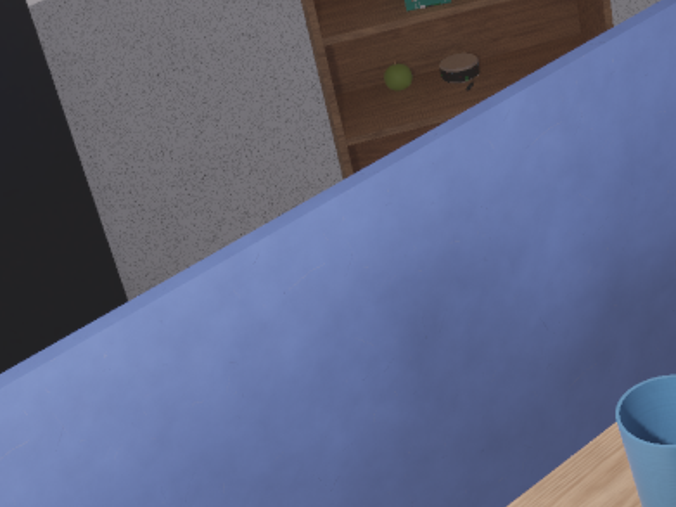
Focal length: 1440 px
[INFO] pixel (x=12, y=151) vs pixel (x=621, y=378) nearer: Pixel (x=621, y=378)
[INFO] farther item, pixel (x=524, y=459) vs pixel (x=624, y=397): Pixel (x=524, y=459)
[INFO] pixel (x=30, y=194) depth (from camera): 9.4ft
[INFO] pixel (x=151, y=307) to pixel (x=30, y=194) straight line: 5.4ft
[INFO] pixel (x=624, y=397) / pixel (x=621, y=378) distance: 2.1ft
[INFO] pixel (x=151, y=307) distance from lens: 4.2ft
